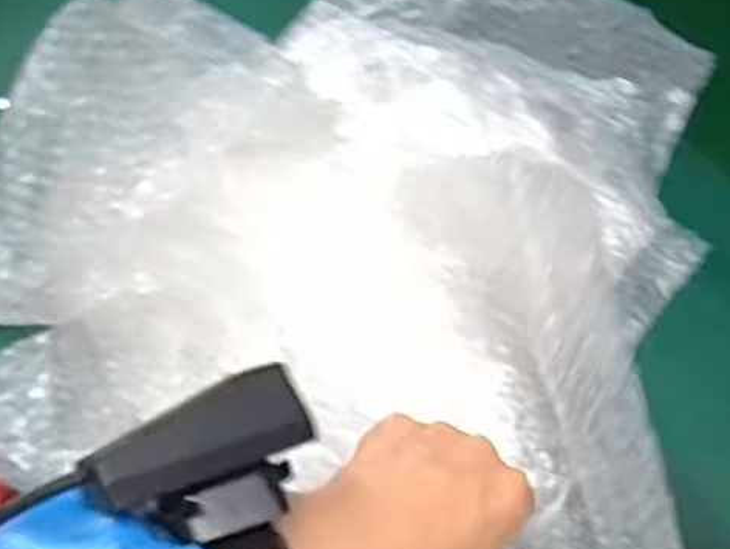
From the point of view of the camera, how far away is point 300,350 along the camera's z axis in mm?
464

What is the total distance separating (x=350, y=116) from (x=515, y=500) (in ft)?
0.75

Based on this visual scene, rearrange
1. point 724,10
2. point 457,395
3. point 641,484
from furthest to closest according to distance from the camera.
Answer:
point 724,10 → point 457,395 → point 641,484

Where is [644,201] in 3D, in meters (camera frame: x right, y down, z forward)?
(0.145, -0.038, 0.503)

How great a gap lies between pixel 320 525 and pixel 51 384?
211 mm

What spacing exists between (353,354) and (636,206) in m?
0.17

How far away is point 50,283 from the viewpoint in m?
0.49

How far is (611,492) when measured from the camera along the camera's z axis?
38.2cm

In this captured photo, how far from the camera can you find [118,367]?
0.48 metres

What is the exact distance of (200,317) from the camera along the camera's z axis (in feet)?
1.57

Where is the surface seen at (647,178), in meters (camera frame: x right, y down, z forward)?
(0.151, -0.052, 0.519)

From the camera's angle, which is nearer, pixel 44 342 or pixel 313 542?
pixel 313 542

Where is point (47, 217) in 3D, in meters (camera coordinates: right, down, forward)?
(-0.162, -0.028, 0.540)

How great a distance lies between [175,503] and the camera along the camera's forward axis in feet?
0.99

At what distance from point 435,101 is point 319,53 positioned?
0.230 ft

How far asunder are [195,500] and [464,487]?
113mm

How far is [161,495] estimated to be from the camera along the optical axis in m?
0.30

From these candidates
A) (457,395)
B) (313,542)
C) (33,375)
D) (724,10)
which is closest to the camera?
(313,542)

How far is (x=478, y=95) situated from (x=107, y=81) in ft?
0.63

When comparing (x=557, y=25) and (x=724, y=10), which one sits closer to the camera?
(x=557, y=25)

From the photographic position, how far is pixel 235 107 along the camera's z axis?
0.46m

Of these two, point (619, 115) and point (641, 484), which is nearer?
point (641, 484)

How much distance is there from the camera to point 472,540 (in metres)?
0.36
